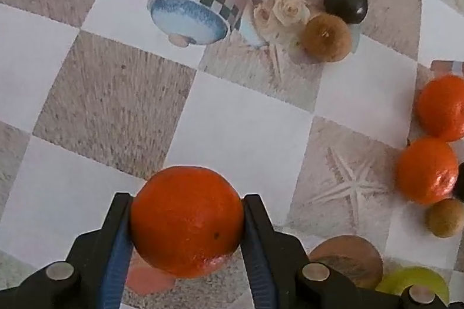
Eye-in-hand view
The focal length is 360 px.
gripper aperture needed for the orange at x=188, y=215?
A) 10.0 cm
B) 5.8 cm
C) 3.3 cm
C)
How far off is the orange at x=188, y=215 from whoever took this picture?
A) 9.8 cm
B) 15.6 cm
C) 6.1 cm
A)
